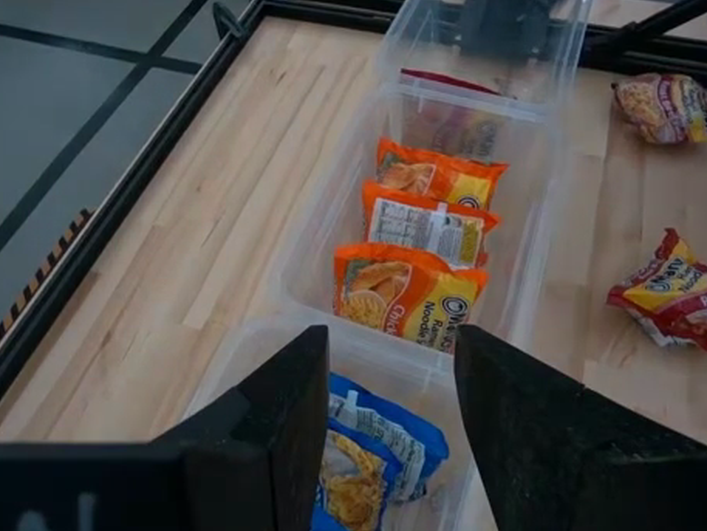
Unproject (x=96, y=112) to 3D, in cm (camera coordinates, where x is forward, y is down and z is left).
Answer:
(200.5, -61.8, 103.7)

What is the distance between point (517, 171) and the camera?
48.4 cm

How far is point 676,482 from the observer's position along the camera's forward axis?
0.045 metres

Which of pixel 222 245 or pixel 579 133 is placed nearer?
pixel 222 245

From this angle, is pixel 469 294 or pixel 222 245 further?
pixel 222 245

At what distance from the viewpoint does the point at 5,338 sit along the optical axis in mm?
500

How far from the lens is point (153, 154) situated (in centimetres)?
63.0

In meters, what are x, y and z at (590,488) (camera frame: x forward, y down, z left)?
(0.058, 0.026, -0.027)

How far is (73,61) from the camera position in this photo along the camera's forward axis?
2.184 metres

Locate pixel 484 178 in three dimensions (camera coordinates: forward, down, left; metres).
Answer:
(0.469, -0.081, -0.123)

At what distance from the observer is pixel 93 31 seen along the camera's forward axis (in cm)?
228.6

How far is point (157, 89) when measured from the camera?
2062 mm

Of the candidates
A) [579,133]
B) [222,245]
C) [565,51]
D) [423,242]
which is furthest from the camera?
[579,133]

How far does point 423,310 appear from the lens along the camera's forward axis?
16.18 inches

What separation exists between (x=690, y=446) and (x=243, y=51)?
2.624 ft

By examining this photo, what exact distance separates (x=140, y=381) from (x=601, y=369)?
1.470 ft

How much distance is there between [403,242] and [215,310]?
21.5cm

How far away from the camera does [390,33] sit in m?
0.520

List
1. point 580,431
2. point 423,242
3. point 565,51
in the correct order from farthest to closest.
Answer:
point 565,51
point 423,242
point 580,431

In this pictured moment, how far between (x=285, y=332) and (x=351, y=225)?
0.470ft

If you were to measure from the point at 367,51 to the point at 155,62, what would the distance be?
175.1cm

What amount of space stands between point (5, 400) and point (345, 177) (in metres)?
0.396

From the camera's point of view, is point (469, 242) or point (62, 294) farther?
point (62, 294)
